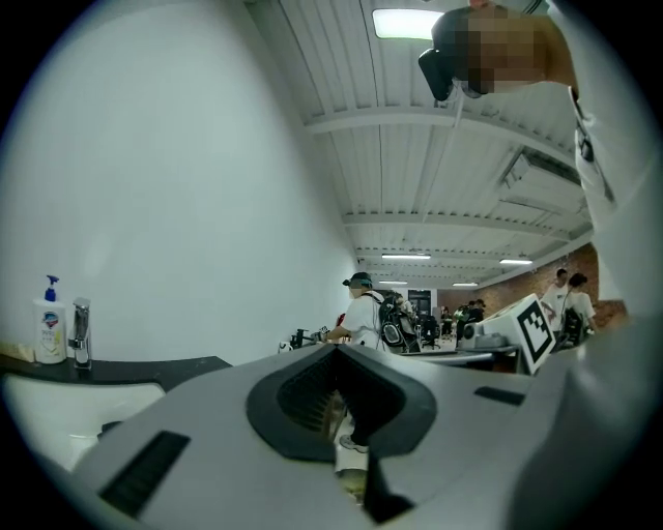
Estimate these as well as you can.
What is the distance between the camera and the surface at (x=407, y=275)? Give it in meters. 4.927 meters
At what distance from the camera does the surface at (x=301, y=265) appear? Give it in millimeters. 1443 millimeters
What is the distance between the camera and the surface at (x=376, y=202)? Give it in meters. 2.676 meters
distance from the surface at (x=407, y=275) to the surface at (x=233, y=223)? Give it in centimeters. 521.6 centimeters
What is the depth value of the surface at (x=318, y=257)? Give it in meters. 1.868 meters
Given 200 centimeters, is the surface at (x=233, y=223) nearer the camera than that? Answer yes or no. yes
